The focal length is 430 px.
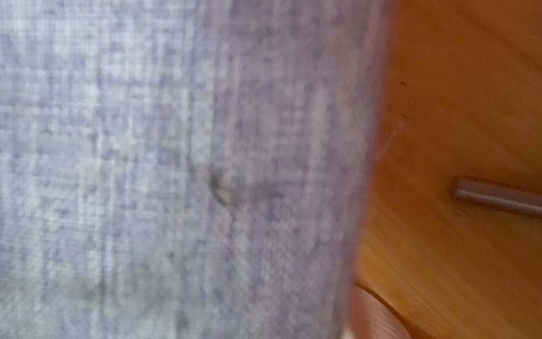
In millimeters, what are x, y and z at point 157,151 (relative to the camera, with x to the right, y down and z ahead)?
(-13, -2, 49)

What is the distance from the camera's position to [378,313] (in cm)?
25.8

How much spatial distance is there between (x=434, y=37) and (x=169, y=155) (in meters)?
0.285

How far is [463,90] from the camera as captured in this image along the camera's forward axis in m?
0.296

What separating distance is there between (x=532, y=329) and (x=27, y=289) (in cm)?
27.0

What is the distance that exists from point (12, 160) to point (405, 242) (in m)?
0.247

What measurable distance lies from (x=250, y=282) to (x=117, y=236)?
0.017 m

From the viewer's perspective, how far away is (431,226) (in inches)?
10.81

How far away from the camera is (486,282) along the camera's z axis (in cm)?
27.1

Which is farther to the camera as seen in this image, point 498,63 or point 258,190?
point 498,63

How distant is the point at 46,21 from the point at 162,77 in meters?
0.015

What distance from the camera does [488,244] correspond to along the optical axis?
10.85 inches

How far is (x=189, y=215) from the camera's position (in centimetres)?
5.1

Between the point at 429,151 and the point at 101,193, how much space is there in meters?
0.258

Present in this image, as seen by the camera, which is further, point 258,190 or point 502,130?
point 502,130

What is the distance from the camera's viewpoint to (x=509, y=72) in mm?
302

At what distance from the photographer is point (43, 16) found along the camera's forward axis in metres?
0.044

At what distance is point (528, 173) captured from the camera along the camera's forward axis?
0.942 ft

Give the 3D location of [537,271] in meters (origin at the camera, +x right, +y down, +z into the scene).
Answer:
(0.125, 0.046, 0.275)

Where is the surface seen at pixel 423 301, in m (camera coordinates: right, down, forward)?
(0.072, 0.063, 0.265)

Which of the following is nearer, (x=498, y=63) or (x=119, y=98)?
(x=119, y=98)
